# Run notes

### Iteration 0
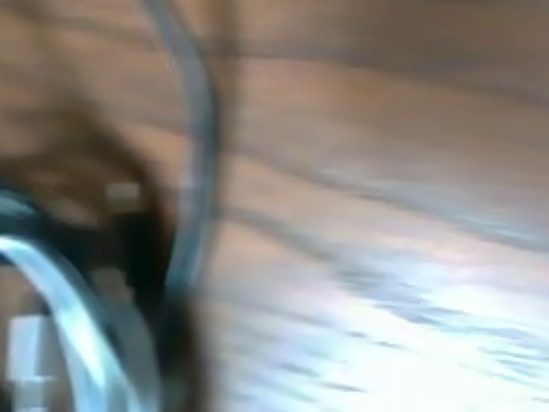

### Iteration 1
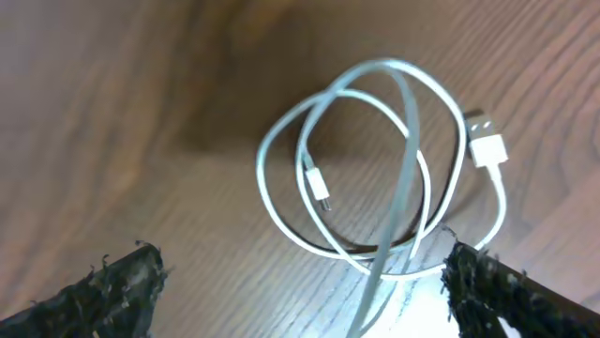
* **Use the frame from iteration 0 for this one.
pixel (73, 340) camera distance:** 0.160 m
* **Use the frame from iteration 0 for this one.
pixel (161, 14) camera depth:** 0.165 m
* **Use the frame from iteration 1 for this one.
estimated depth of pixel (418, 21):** 0.164 m
